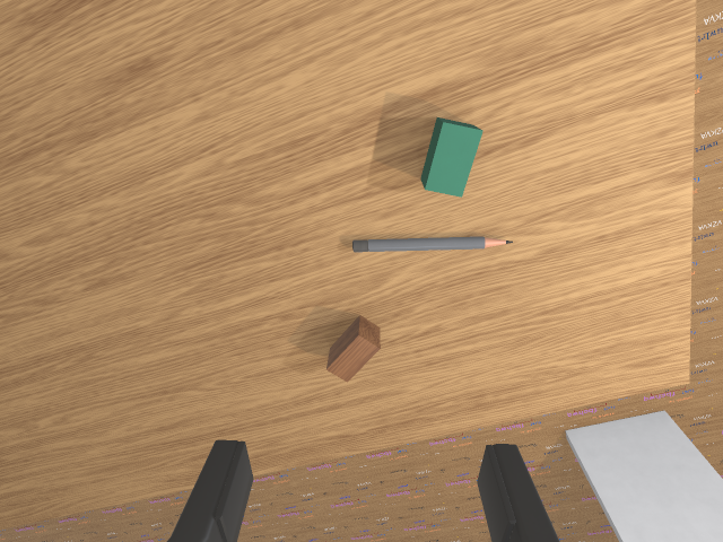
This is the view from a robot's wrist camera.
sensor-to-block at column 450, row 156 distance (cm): 27.5
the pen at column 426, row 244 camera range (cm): 33.0
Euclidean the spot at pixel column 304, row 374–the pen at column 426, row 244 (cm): 19.4
